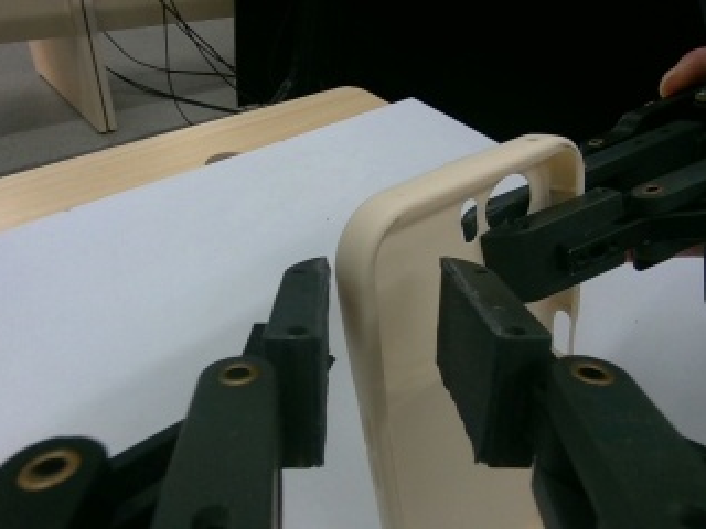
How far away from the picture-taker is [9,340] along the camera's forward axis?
0.858 feet

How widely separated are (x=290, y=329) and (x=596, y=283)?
362 millimetres

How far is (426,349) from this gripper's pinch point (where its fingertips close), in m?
0.030

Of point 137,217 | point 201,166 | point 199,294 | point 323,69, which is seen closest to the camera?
point 199,294

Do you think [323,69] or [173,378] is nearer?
[173,378]

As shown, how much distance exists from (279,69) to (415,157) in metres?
1.179

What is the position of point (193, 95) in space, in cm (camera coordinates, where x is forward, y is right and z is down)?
(188.7, -63.6, -67.1)

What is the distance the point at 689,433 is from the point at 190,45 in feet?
7.897

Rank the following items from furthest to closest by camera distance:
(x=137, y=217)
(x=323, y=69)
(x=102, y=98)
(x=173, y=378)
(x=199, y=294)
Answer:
(x=102, y=98), (x=323, y=69), (x=137, y=217), (x=199, y=294), (x=173, y=378)

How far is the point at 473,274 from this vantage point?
3.71 inches

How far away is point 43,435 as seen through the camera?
0.747 ft

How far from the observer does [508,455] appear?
0.256 ft

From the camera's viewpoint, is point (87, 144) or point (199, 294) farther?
point (87, 144)

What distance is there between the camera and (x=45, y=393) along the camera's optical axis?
243 mm

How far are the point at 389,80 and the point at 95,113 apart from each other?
3.303 feet

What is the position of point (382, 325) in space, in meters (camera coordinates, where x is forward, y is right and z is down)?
(0.119, 0.007, 0.015)

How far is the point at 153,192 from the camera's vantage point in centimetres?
37.5

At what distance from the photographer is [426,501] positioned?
0.162m

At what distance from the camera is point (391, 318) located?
121mm

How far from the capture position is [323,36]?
4.426 feet

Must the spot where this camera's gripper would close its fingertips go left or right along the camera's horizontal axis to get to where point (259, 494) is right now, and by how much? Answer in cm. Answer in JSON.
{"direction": "left", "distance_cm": 1.8}

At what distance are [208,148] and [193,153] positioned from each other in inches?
0.64

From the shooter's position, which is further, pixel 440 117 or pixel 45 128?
pixel 45 128

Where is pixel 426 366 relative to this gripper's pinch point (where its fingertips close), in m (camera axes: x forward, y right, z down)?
(0.023, 0.013, 0.022)

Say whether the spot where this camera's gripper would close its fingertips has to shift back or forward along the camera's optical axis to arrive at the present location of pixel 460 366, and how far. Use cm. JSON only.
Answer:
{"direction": "back", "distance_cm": 2.5}

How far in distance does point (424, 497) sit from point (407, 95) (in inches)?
48.70

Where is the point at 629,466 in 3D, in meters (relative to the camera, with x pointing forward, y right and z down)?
(0.053, 0.031, 0.022)
